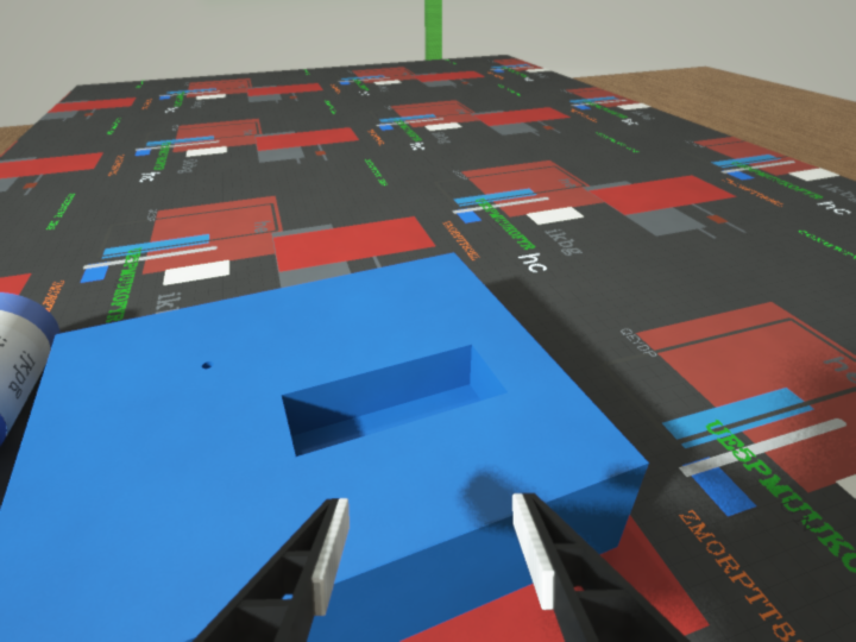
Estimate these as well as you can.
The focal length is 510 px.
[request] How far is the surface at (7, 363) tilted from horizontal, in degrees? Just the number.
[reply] 64
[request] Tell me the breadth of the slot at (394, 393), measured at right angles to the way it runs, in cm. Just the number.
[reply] 3
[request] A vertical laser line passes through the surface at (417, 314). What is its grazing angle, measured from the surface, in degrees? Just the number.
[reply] 90
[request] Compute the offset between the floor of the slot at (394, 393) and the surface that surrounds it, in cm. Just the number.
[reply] 2
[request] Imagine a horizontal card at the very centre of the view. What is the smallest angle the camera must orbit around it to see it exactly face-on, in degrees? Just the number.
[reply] 54
